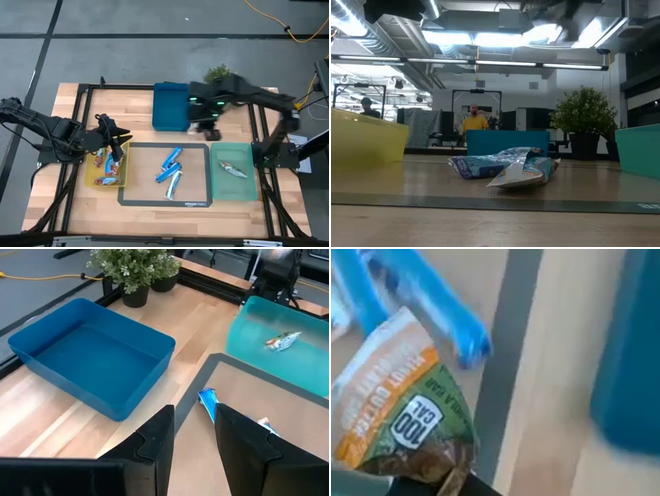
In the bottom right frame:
depth to the orange-and-silver granola bar at (388, 412) ... 8.5 cm
farther from lens, the spot at (509, 279) or the spot at (456, 423) ... The spot at (509, 279)
range the orange-and-silver granola bar at (388, 412) to the spot at (456, 423) ... 1.5 cm
